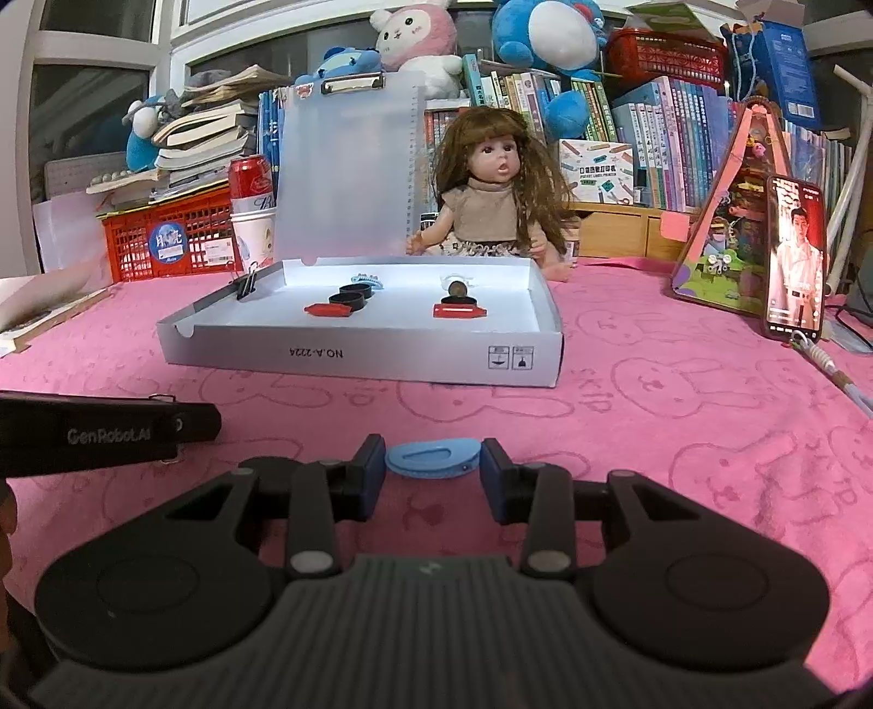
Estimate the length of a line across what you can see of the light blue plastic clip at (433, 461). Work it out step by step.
Actual span ≈ 1.6 cm
Edges: (432, 440), (435, 478)
Span in the image = sqrt((435 - 432)^2 + (478 - 440)^2) = 38 px
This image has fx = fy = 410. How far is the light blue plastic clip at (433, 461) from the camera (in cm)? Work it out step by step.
Distance from the camera = focal length * actual span / span in the image = 410 * 1.6 / 38 = 17.3 cm
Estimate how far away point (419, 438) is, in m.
0.203
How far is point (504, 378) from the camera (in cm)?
24.3
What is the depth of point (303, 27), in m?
0.656
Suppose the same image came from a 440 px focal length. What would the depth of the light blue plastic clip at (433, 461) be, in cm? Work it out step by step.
Distance from the camera = focal length * actual span / span in the image = 440 * 1.6 / 38 = 18.5 cm
